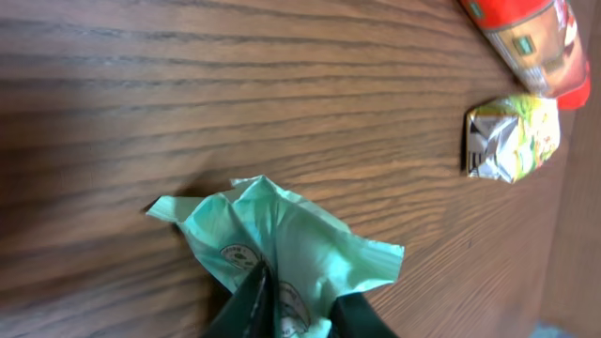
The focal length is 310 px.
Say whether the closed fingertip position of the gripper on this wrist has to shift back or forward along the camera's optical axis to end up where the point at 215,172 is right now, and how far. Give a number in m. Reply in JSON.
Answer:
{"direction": "forward", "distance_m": 0.022}

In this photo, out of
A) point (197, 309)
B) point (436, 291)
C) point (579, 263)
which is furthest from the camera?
point (579, 263)

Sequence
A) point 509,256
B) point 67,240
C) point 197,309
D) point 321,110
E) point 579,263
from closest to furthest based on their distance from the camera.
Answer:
point 67,240, point 197,309, point 321,110, point 509,256, point 579,263

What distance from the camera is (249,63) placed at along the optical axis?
12.1 centimetres

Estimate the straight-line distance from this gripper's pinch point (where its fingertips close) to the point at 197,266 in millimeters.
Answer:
44

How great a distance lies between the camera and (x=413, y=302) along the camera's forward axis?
0.24 metres

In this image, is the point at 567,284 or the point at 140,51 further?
the point at 567,284

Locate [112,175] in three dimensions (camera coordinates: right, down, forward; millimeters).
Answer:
(-58, 2, 94)

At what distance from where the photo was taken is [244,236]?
0.09 m

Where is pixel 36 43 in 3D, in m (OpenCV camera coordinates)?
(-0.068, -0.032, 0.079)

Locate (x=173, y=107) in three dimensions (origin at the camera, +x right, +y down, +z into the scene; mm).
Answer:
(-42, -21, 104)

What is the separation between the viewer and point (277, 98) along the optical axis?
0.13 metres

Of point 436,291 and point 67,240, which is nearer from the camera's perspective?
point 67,240

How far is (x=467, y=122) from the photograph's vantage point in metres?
0.26

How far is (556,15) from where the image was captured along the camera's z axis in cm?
22.3

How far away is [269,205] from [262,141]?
4.5 cm

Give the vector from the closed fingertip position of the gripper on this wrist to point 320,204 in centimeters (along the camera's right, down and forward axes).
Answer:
(1.2, -1.6, 6.3)

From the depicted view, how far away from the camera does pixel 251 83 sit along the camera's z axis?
0.12 meters

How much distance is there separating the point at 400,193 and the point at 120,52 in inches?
7.06

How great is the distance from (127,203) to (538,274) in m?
0.73

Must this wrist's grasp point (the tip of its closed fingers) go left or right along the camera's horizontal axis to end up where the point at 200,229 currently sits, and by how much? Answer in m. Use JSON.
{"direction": "left", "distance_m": 0.031}

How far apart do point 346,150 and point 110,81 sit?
0.373ft

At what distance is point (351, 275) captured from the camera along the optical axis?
0.227ft

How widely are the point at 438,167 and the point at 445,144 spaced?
0.02 meters

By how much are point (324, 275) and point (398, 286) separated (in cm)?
18.0

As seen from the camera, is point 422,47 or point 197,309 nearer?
point 197,309

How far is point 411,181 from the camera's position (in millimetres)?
217
